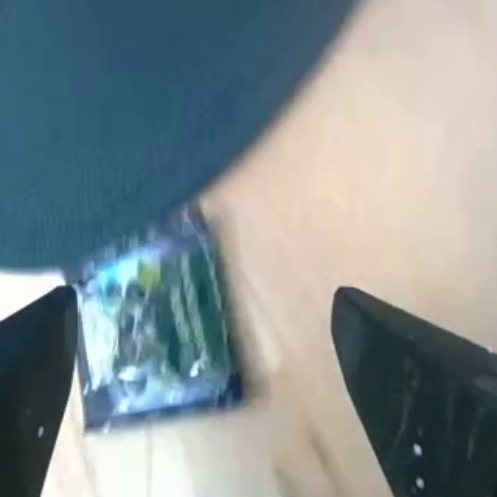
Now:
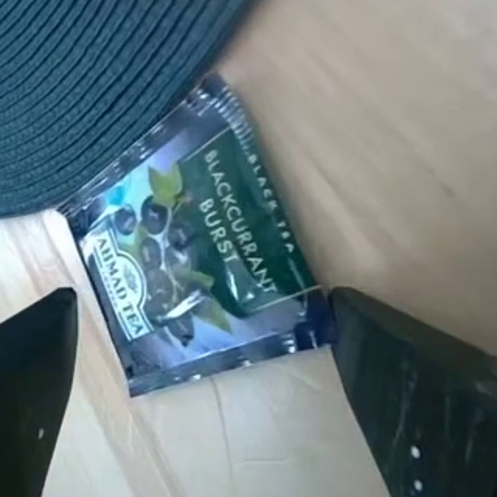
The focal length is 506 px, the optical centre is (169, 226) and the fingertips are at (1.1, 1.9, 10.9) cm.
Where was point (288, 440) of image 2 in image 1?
[195, 480]
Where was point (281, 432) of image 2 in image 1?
[192, 473]
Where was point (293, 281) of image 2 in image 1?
[223, 363]
